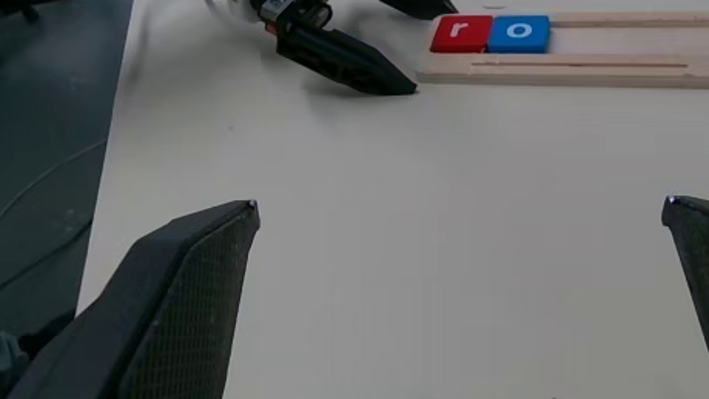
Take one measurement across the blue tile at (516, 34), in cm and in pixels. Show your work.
True size ≈ 3.0 cm
Edge pixels: (490, 34), (547, 34)
Size in the image = 547 − 490 = 57 px
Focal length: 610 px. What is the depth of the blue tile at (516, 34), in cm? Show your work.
Depth = focal length × true size ÷ size in the image = 610 × 3.0 ÷ 57 = 32.1 cm
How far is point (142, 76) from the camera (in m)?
0.379
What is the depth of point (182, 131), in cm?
32.9
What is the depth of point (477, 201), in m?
0.252
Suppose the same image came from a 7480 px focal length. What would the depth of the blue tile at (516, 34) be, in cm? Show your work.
Depth = focal length × true size ÷ size in the image = 7480 × 3.0 ÷ 57 = 393.7 cm
